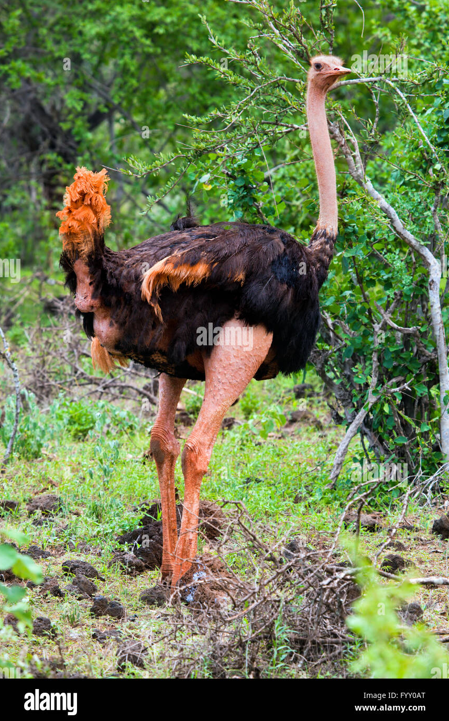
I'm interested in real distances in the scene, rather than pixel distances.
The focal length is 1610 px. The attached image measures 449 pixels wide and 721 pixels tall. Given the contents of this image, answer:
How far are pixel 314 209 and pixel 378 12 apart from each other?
14.0 metres

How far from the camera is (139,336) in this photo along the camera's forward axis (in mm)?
7551

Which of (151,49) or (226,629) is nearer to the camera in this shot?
(226,629)

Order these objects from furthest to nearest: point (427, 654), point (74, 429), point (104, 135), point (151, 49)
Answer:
point (104, 135) → point (151, 49) → point (74, 429) → point (427, 654)

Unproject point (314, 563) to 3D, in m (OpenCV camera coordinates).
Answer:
(0.37, 0.85, 6.71)

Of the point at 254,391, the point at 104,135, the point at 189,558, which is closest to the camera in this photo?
the point at 189,558

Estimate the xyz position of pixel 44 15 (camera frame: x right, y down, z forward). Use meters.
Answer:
(-2.49, -4.78, 22.30)

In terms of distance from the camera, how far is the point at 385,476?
9.91 m

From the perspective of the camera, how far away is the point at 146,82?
23.1 metres

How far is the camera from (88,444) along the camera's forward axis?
12562 millimetres

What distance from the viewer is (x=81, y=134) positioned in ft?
73.4

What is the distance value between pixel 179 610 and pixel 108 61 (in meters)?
16.7

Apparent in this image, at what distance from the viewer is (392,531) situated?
21.4 feet

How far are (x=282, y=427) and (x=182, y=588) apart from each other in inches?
299

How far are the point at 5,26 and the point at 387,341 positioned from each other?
11431mm

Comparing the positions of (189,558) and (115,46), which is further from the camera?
(115,46)

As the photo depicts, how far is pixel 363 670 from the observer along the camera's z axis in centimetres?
586

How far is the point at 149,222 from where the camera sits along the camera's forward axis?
23.0 m

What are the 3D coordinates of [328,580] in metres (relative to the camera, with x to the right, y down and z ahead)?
(0.39, 0.82, 5.97)

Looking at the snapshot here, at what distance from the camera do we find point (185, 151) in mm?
9829

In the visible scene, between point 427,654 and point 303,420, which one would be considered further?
point 303,420

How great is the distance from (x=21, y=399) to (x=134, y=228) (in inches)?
388

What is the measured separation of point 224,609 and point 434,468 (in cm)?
363
